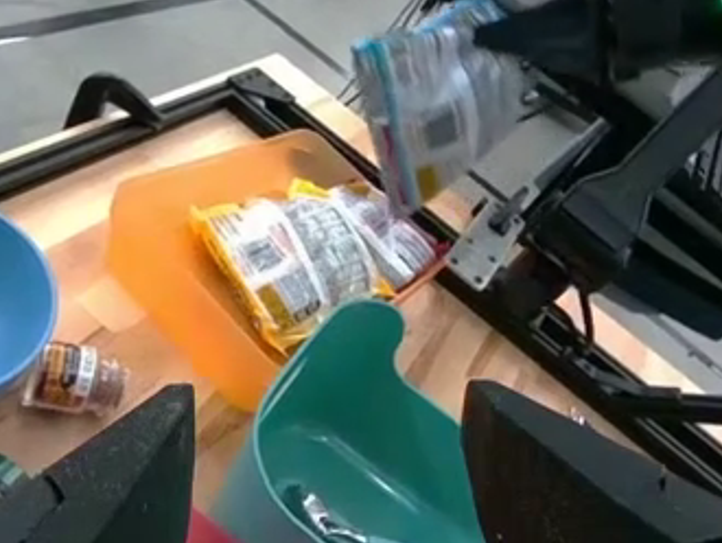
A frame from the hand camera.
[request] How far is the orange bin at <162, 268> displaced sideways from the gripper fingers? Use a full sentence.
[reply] To line the gripper up with the orange bin at <162, 268>, it needs to move 8.5 centimeters left.
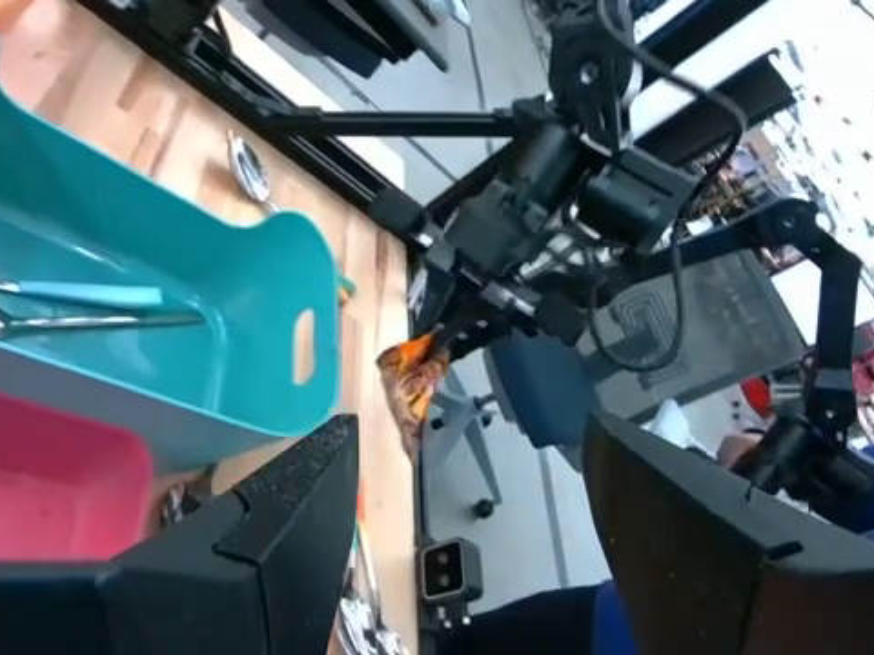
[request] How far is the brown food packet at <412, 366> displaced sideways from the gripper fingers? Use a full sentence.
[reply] To line the gripper up with the brown food packet at <412, 366>, it needs to move 1.7 centimeters left.
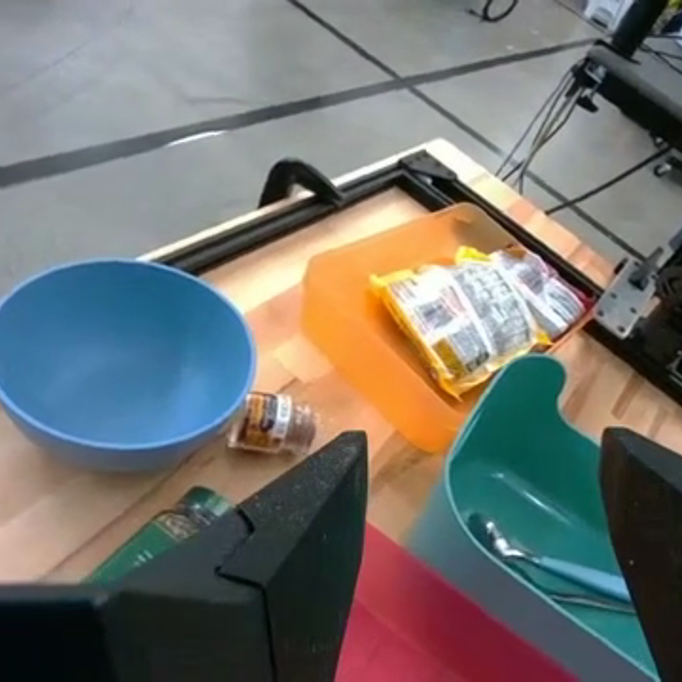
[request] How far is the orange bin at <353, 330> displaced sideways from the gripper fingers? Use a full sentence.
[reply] To line the gripper up with the orange bin at <353, 330>, it needs to move 7.4 centimeters left.
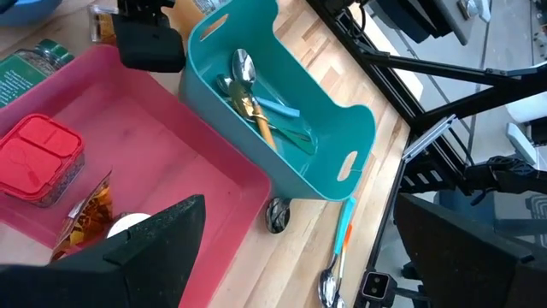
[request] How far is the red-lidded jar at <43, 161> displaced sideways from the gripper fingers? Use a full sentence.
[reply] To line the gripper up with the red-lidded jar at <43, 161>, it needs to move 20.0 centimeters left.
